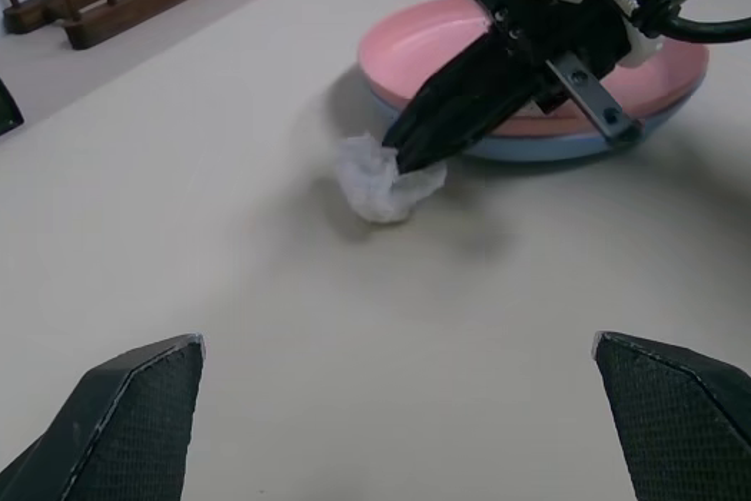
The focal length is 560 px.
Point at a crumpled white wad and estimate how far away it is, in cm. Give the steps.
Pixel: (382, 188)
Opposite edges: (336, 165), (423, 198)
Size in pixels = √((423 − 336)² + (198 − 165)²) = 93 px
Actual size ≈ 4.6 cm
Depth = focal length × actual size / size in pixels = 560 × 4.6 / 93 = 27.7 cm
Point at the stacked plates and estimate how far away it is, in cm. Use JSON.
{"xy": [663, 79], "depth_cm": 30.6}
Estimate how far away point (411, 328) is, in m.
0.227
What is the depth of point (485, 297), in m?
0.233
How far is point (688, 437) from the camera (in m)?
0.073
